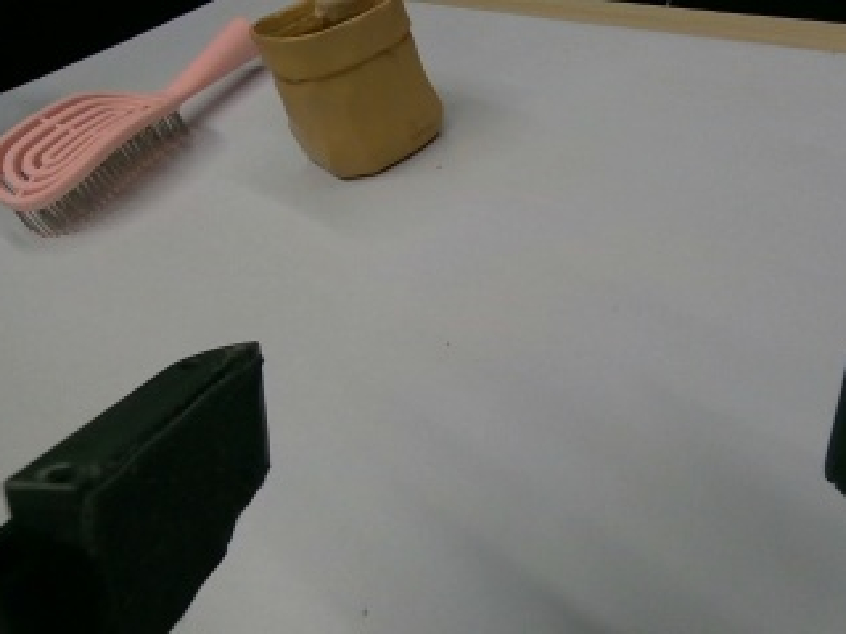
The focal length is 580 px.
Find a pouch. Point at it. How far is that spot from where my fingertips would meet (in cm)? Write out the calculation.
Where the fingertips would meet: at (533, 350), depth ~ 11.2 cm
Pouch: at (350, 88), depth ~ 28.1 cm
Forward = object depth - fingertip depth = 28.1 - 11.2 = 16.9 cm
Right of the fingertips ~ -7.6 cm
Down from the fingertips ~ -11.9 cm
Straight-line distance = sqrt(forward**2 + right**2 + down**2) = sqrt(16.9**2 + (-7.6)**2 + (-11.9)**2) = 22.0 cm
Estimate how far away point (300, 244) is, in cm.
28.2
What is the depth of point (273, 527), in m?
0.18
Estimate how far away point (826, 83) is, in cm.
30.3
